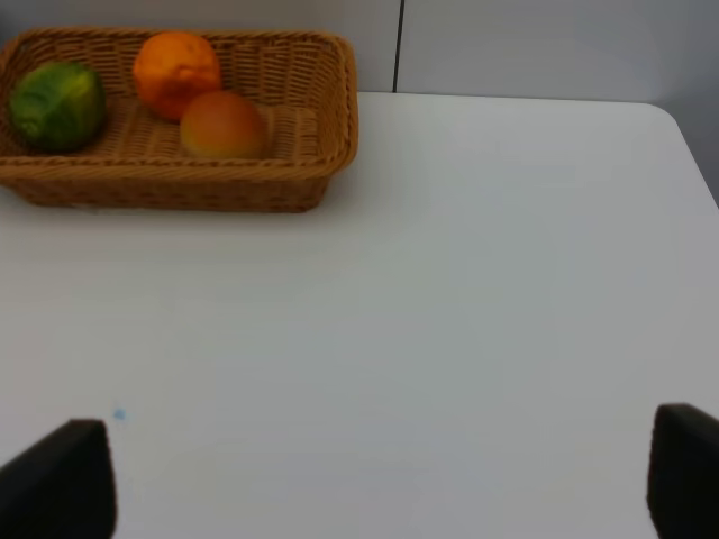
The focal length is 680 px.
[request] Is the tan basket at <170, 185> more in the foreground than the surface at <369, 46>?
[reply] yes
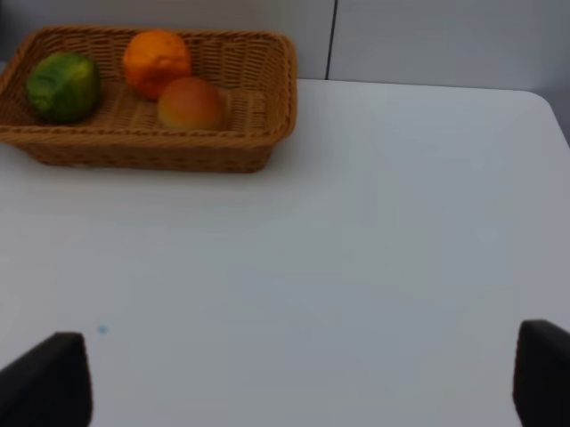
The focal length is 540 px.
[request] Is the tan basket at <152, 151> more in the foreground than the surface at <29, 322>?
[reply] no
